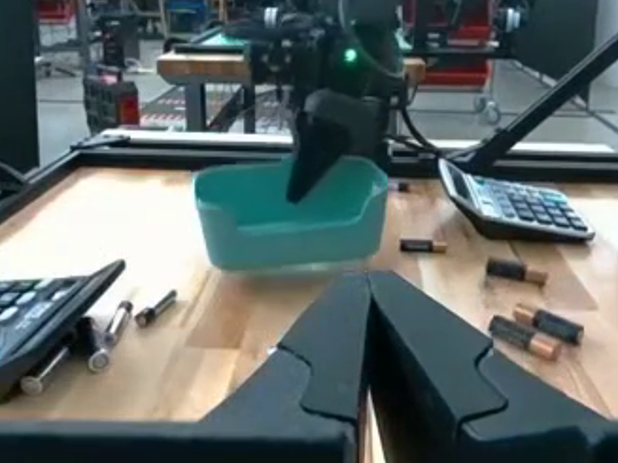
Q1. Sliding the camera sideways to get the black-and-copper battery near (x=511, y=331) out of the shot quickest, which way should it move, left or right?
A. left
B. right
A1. A. left

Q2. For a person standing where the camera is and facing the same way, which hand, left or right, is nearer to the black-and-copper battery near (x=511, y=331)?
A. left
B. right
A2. B. right

